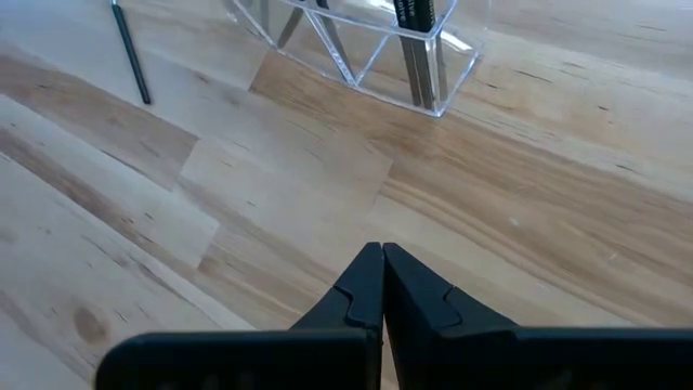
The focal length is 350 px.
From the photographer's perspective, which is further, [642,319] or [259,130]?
[259,130]

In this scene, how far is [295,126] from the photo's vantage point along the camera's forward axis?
0.231 metres

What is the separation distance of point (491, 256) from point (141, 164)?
249 mm

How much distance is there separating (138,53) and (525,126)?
295mm

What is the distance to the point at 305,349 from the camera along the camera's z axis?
34 mm

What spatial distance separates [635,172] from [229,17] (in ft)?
0.922

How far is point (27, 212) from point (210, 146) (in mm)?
174

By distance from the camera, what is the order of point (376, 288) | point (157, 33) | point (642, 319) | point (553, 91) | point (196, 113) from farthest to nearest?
point (157, 33) → point (196, 113) → point (553, 91) → point (642, 319) → point (376, 288)

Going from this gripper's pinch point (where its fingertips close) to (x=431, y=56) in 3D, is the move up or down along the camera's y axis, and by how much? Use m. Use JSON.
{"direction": "up", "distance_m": 0.090}

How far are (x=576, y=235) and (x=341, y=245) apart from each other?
0.408ft

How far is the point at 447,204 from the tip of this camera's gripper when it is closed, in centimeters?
9.8

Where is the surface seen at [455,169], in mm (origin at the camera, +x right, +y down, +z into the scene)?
(59, -15, 198)

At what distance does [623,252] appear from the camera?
0.556 ft

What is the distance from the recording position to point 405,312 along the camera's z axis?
0.253 feet

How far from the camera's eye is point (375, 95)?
0.220 metres

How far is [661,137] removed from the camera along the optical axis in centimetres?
17.4

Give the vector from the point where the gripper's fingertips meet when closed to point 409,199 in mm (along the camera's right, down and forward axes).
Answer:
(23, -16, 93)

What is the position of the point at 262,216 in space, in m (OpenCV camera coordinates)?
(-0.057, 0.013, 0.225)

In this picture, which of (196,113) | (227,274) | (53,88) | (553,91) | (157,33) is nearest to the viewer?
(553,91)

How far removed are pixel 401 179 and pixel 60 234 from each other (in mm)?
265

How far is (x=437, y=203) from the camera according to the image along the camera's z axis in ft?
0.648

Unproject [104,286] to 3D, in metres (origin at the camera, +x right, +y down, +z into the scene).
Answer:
(-0.177, 0.065, 0.247)

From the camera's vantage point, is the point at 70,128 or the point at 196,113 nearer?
the point at 196,113

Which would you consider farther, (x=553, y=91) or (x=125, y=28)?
(x=125, y=28)

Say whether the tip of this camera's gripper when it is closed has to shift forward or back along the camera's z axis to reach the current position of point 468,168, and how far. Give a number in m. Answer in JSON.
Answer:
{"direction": "forward", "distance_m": 0.087}

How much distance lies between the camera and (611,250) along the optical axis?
17.1 cm

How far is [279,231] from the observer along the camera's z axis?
0.721 feet
